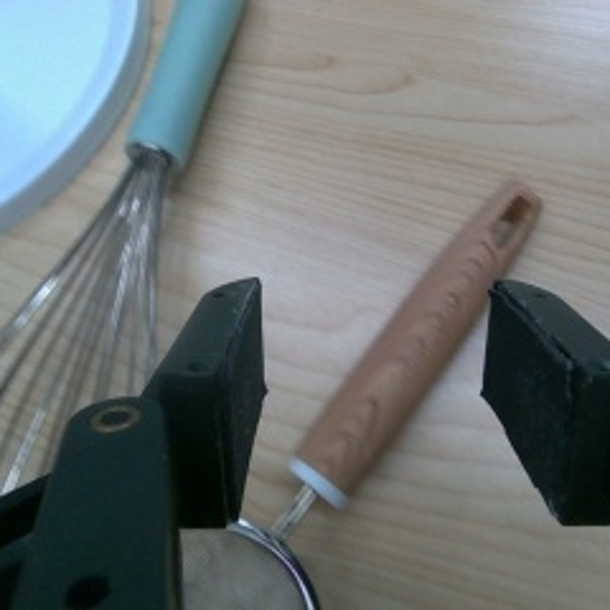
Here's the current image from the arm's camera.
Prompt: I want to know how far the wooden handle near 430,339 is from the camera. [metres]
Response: About 0.171 metres from the camera.

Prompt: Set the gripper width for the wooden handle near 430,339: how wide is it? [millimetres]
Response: 23 millimetres wide.

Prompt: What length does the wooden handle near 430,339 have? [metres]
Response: Around 0.121 metres long.

